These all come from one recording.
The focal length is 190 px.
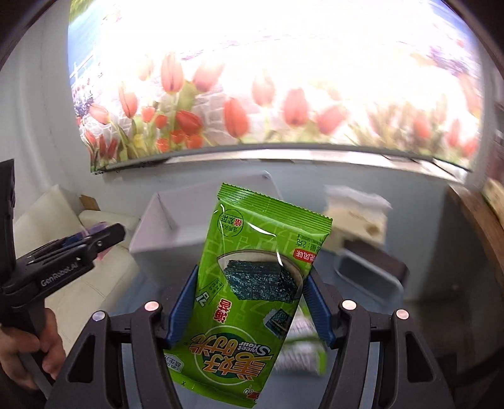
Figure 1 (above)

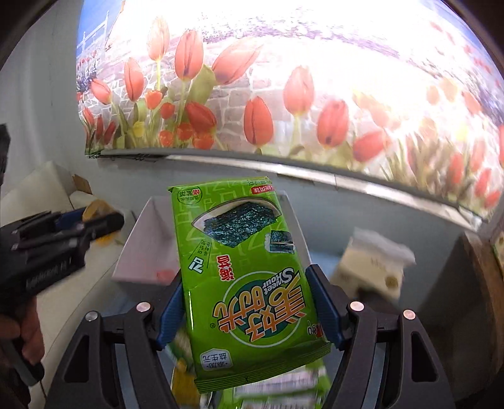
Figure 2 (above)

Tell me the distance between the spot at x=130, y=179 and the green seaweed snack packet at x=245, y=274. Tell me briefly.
Approximately 719 mm.

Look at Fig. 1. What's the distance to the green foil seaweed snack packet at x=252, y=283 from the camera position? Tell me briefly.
Around 95 mm.

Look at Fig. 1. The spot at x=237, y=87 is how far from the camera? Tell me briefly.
Close to 369 mm.

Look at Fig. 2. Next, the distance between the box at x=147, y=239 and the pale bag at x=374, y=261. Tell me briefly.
Close to 430 mm.

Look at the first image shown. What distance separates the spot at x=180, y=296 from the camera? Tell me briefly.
79 mm from the camera.

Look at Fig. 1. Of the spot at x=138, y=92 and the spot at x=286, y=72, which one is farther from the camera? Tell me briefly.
The spot at x=138, y=92 is further.

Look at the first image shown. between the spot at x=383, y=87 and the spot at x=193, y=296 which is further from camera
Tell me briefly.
The spot at x=383, y=87 is farther.

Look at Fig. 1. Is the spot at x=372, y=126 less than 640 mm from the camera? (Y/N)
Y

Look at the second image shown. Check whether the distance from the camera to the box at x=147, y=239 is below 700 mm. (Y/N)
Y

